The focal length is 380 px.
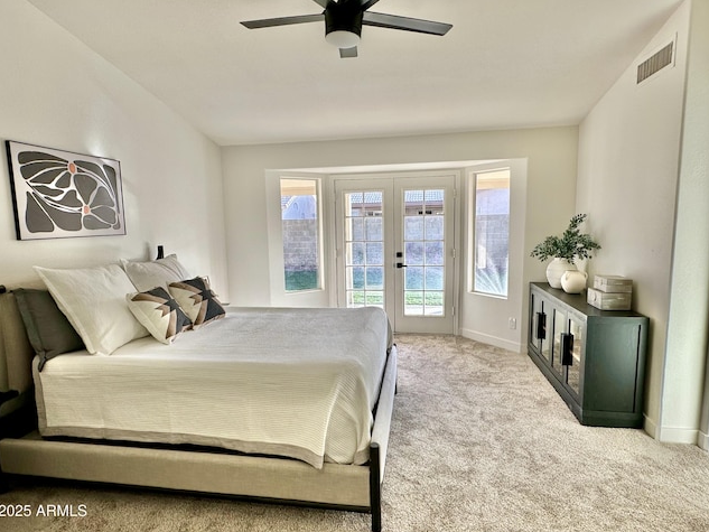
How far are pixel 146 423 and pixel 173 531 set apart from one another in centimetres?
51

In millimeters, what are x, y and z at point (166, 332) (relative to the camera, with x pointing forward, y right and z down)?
(2292, -1127, 396)

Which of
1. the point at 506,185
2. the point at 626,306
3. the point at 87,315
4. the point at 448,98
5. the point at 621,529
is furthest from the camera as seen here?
the point at 506,185

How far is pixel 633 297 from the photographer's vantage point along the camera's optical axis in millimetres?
2692

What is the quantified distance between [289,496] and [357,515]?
1.17 ft

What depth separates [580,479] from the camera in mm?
2084

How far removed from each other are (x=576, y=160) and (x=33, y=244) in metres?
4.54

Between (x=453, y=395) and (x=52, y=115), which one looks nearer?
(x=52, y=115)

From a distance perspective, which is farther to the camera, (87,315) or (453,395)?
(453,395)

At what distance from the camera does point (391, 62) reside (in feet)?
9.30

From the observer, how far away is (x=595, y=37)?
2.51m

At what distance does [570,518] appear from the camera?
5.97ft

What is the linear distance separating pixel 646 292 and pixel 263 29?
3.06 metres

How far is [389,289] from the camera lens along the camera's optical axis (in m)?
4.84

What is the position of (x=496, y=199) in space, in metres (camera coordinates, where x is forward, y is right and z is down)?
(4.21, 1.57, -0.73)

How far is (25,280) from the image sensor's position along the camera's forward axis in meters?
2.27

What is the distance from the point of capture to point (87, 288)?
2207 millimetres

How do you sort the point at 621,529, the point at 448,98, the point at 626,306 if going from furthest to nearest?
the point at 448,98
the point at 626,306
the point at 621,529

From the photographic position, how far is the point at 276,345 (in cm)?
221

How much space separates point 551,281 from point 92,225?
3.80 m

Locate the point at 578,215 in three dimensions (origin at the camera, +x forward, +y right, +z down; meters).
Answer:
(3.63, 2.13, -0.48)

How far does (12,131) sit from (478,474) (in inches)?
130
